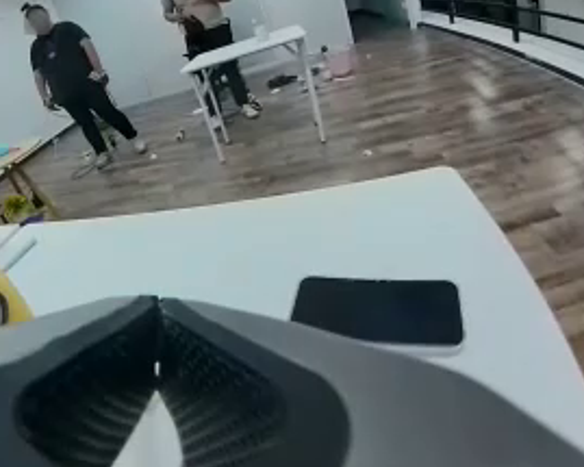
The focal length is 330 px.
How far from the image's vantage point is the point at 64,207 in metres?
2.061

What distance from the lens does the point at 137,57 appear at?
3985mm

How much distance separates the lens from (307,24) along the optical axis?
3987 mm

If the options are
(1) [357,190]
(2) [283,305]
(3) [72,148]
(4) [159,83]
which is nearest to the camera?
(2) [283,305]

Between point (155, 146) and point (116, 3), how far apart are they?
2869mm

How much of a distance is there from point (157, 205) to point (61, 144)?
2799 millimetres

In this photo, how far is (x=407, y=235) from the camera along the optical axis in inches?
15.18

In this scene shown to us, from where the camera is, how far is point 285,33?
1830 mm

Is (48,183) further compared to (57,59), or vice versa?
(48,183)

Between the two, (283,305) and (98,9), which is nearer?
(283,305)

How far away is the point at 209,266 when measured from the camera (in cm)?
39.9

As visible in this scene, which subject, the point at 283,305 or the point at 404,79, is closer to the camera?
the point at 283,305

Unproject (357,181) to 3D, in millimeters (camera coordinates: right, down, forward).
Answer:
(333, -253, 1735)

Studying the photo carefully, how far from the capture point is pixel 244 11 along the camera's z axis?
12.468 feet

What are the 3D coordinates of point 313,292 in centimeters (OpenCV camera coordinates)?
(2.1, 5.5, 33.3)

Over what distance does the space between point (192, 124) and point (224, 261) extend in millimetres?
2909

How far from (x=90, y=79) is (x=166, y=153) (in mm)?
911

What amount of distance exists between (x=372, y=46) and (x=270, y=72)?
1.319 m

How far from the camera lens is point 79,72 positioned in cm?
199.1

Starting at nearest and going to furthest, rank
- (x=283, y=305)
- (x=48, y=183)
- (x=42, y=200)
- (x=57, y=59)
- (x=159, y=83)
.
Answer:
(x=283, y=305)
(x=42, y=200)
(x=57, y=59)
(x=48, y=183)
(x=159, y=83)

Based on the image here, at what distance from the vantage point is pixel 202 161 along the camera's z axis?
2.272 m

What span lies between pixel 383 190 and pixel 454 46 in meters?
3.548

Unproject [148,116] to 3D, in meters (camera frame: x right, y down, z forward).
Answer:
(-1.741, -1.443, 3.649)
